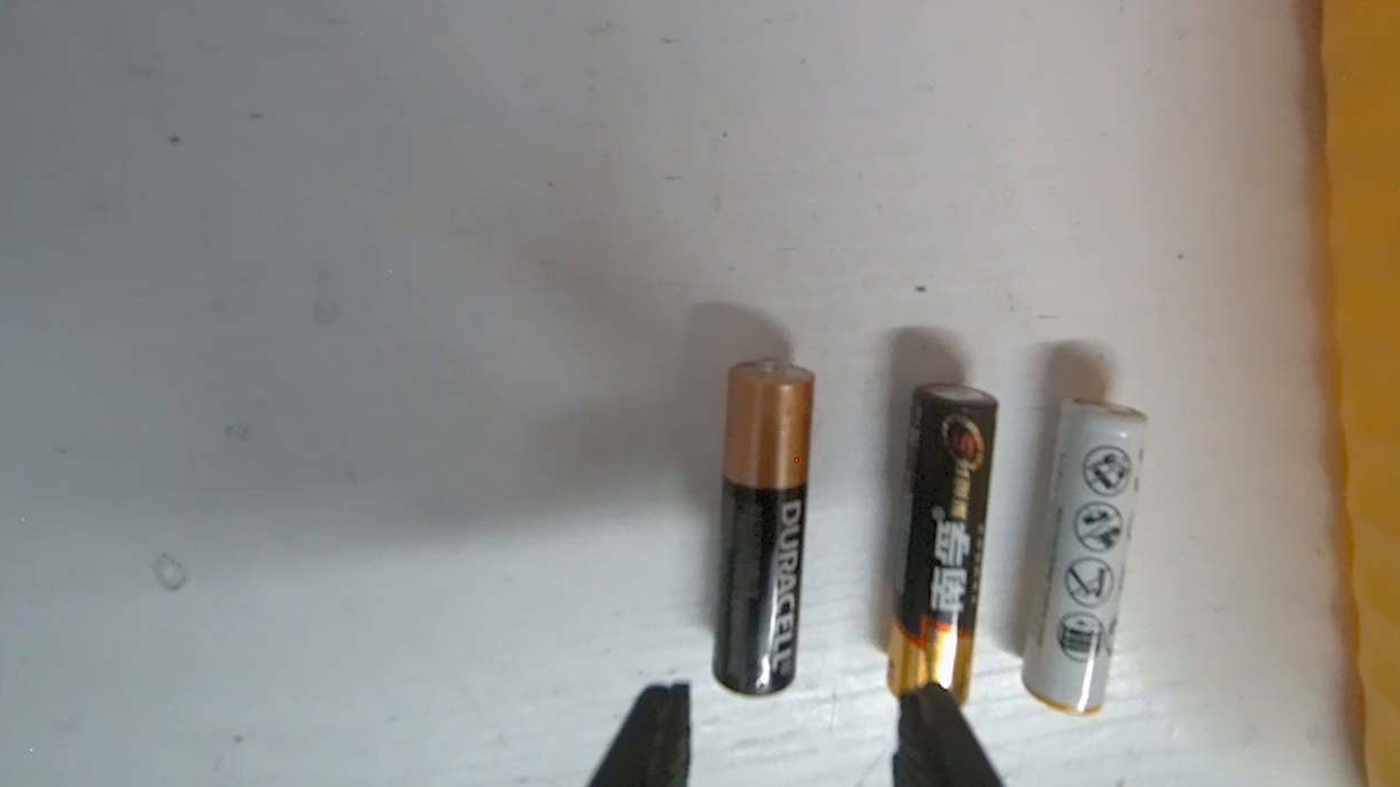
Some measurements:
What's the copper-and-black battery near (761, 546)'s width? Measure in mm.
13 mm.
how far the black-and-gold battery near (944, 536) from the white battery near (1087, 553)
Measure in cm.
2.5 cm.
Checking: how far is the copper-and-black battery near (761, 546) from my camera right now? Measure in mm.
119 mm.
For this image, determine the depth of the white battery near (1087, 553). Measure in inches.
5.0 in.
